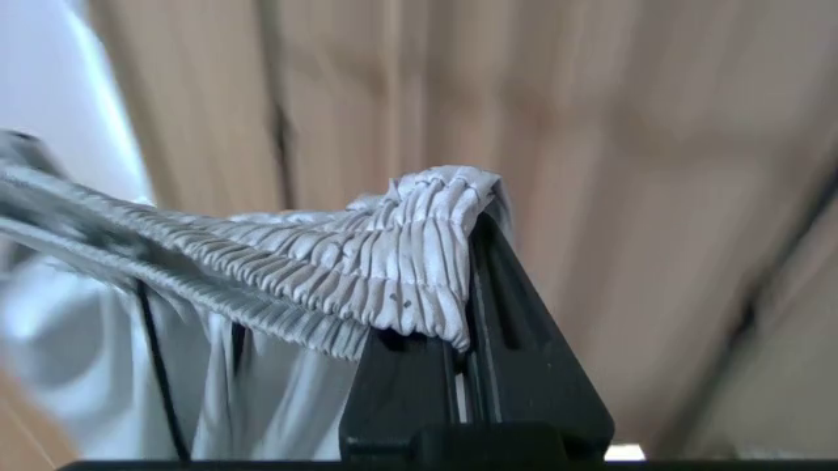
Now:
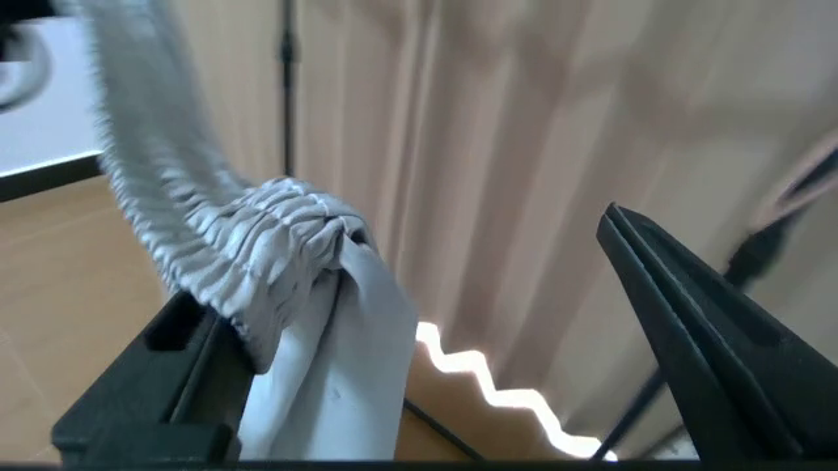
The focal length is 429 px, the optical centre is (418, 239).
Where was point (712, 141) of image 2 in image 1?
[705, 167]
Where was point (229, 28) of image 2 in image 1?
[216, 99]
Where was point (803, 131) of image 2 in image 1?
[792, 150]
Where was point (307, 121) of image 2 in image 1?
[303, 181]
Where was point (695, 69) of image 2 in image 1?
[678, 102]
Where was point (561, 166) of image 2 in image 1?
[560, 203]
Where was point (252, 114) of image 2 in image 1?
[247, 177]
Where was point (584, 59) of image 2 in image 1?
[568, 102]
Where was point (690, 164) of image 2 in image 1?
[687, 189]
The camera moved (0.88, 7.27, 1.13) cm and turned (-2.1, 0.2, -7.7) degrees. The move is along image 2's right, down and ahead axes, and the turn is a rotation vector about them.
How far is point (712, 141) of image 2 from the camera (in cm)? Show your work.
Match in image 1: (705, 167)
Lens distortion: small
Without the rotation = (705, 167) rotated by (2.1, -0.2, 7.7) degrees = (712, 190)
Parallax in y = 190 - 141 = 49 px
Pixels from centre = 190 - 239 = -49 px
Depth = (focal length * move down - pixels from centre * move ahead) / parallax = (429 * 7.27 - (-49) * 1.13) / 49 = (3118.83 - (-55.37)) / 49 = 3174.2 / 49 = 64.8 cm
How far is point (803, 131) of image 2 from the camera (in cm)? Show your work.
Match in image 1: (792, 150)
Lens distortion: small
Without the rotation = (792, 150) rotated by (2.1, -0.2, 7.7) degrees = (801, 185)
Parallax in y = 185 - 131 = 54 px
Pixels from centre = 185 - 239 = -54 px
Depth = (focal length * move down - pixels from centre * move ahead) / parallax = (429 * 7.27 - (-54) * 1.13) / 54 = (3118.83 - (-61.02)) / 54 = 3179.85 / 54 = 58.9 cm
